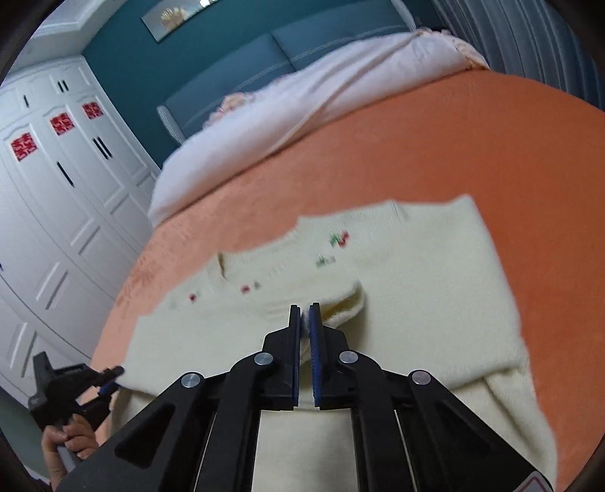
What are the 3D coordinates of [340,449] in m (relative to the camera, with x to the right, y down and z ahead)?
(0.025, 0.133, 0.119)

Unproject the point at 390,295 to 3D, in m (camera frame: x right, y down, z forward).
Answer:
(0.068, 0.032, 0.176)

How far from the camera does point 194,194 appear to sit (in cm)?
77.6

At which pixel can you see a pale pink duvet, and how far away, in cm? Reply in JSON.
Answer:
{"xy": [303, 98], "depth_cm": 65.6}

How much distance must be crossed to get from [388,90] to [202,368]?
923mm

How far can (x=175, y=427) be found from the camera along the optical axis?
0.044m

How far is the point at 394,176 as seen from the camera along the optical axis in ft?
1.019

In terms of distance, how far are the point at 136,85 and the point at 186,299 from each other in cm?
207.8

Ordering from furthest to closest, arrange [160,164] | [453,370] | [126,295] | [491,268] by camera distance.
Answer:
[160,164] > [126,295] > [491,268] > [453,370]

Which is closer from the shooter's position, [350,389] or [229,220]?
[350,389]

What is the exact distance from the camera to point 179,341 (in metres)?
0.246

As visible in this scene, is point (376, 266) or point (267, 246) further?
point (267, 246)

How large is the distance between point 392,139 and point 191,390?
0.490 meters

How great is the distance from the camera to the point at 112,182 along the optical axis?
1232mm

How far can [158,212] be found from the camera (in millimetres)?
838

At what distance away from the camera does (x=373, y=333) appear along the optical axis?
0.161 metres

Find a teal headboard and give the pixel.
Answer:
[321,42]

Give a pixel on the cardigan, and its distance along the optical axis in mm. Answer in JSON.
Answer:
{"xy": [416, 284], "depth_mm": 169}

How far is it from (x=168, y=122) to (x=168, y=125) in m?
0.025

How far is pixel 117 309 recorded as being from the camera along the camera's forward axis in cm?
52.4
